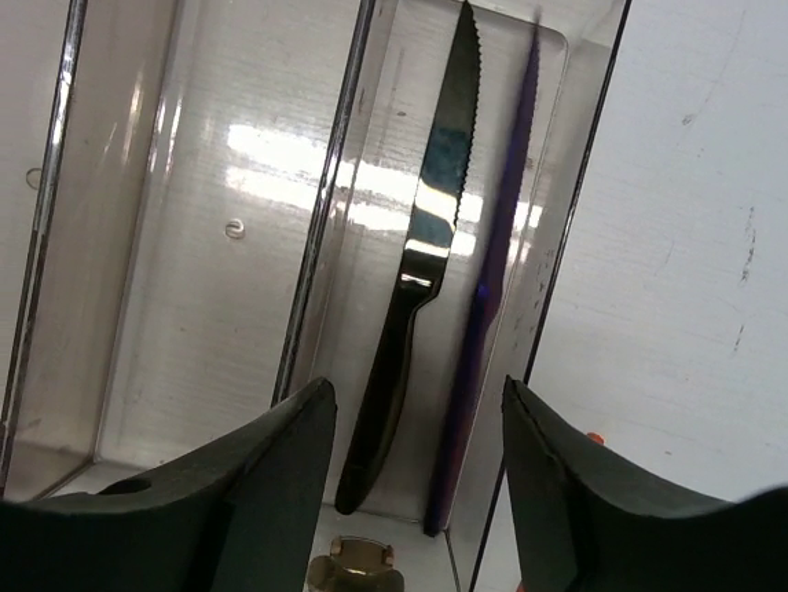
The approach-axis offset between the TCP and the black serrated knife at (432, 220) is 9.7 cm.
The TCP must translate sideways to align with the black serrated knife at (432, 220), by 0.2 cm right.
